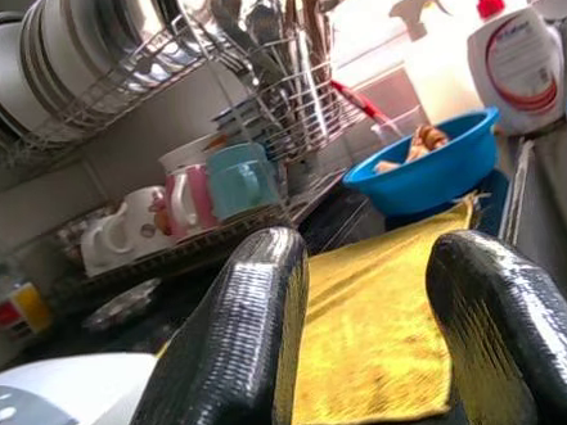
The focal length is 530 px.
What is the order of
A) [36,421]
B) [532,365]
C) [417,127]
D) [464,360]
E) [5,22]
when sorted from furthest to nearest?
1. [5,22]
2. [417,127]
3. [36,421]
4. [464,360]
5. [532,365]

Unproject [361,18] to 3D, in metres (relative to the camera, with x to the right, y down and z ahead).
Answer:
(0.100, -0.248, 0.655)

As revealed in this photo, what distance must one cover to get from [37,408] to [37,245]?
565mm

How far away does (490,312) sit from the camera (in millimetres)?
69

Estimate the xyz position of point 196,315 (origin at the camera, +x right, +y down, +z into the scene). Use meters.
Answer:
(-0.011, 0.013, 0.070)

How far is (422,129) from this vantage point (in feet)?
1.87

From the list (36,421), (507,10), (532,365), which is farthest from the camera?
(507,10)

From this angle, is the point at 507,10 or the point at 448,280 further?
the point at 507,10

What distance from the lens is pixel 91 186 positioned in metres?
0.95

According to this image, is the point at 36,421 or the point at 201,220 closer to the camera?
the point at 36,421

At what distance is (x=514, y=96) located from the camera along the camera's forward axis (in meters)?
0.55

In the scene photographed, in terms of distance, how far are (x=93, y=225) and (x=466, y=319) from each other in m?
0.73

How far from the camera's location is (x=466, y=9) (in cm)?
57.0

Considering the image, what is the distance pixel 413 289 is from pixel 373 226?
0.19 m

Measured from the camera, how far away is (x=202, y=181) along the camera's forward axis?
2.076 ft

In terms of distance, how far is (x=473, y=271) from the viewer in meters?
0.08

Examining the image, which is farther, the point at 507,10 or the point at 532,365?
the point at 507,10

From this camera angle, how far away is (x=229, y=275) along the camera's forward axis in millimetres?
74

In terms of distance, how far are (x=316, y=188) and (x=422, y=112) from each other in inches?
6.34

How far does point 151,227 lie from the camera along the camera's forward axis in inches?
27.10

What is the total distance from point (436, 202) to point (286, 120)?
19.7cm

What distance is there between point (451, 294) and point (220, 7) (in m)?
0.52

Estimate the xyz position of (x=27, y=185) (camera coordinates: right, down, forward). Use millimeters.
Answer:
(-405, -43, 870)
